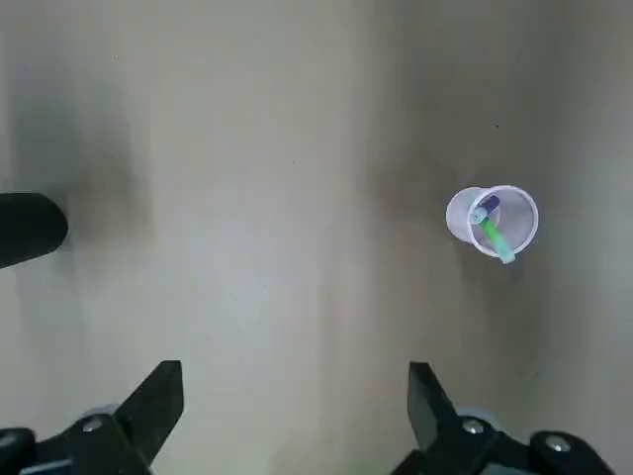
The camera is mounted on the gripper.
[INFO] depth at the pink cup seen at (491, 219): 0.543 meters.
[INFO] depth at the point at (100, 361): 0.612 meters.
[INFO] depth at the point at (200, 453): 0.639 meters.
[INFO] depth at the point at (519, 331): 0.605 meters.
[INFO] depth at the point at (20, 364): 0.613 meters.
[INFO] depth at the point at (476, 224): 0.512 meters.
